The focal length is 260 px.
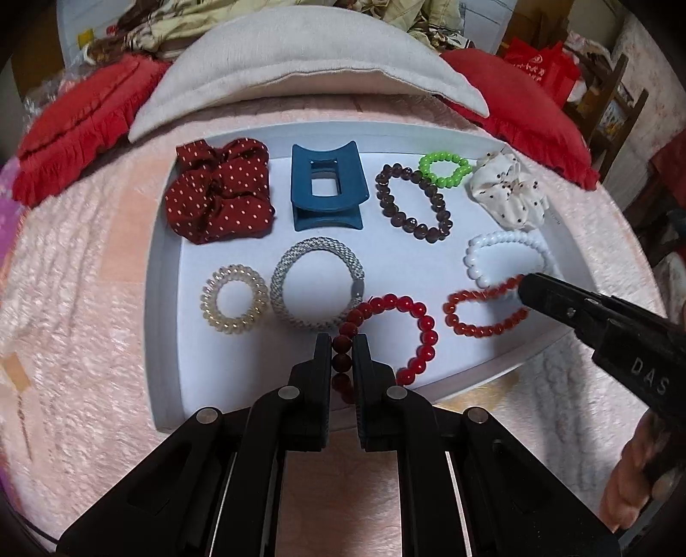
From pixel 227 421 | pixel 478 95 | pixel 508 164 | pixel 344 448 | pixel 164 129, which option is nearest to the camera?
pixel 227 421

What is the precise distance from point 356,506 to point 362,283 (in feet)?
0.439

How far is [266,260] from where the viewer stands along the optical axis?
0.162m

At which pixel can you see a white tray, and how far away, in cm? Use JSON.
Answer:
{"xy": [167, 309], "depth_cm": 13.1}

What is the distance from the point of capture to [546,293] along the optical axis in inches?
4.26

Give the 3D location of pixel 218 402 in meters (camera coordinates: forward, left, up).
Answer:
(0.123, 0.066, -0.066)

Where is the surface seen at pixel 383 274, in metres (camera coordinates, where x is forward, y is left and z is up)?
(0.168, -0.028, 0.004)

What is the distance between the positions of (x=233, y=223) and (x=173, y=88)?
21.2 cm

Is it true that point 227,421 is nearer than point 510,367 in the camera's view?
Yes

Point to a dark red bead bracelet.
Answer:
[422, 328]

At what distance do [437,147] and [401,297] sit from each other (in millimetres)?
173

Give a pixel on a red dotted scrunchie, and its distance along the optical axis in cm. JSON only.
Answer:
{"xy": [219, 193], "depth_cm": 15.5}

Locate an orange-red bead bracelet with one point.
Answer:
[485,311]

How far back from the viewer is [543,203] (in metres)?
0.190

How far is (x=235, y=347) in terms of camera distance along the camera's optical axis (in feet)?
0.450

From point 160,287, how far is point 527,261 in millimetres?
280

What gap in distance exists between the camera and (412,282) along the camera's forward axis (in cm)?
16.8

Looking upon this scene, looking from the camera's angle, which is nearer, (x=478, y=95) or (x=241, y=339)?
(x=241, y=339)

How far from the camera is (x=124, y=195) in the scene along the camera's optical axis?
0.171 m

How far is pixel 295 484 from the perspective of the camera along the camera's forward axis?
0.354 feet

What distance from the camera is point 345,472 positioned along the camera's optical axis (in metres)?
0.114
